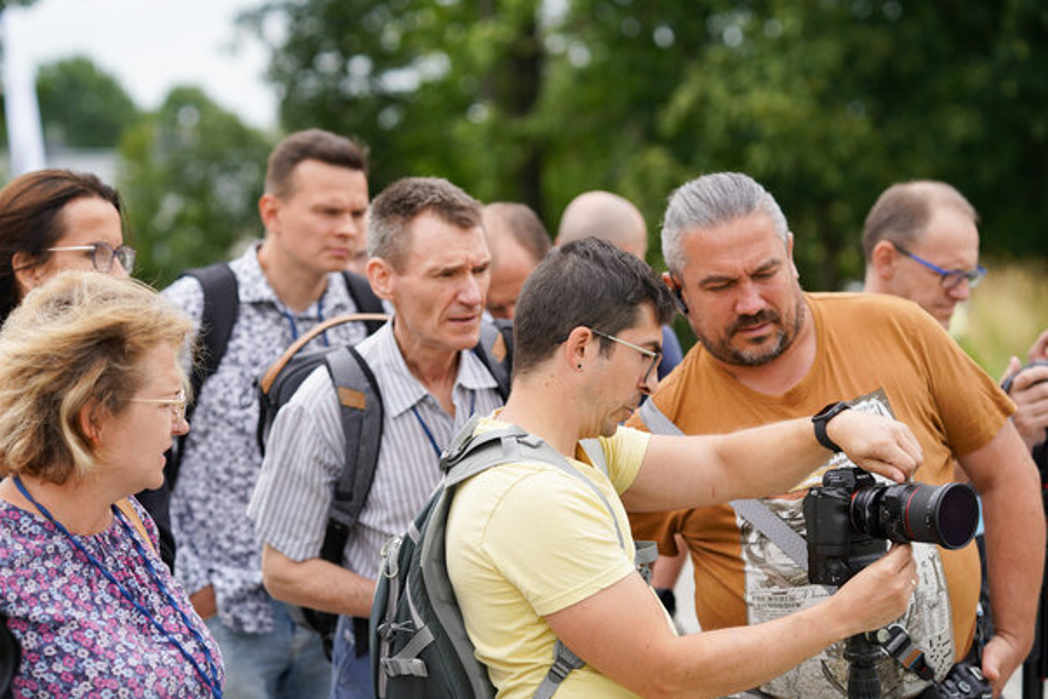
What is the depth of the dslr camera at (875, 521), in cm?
243.2
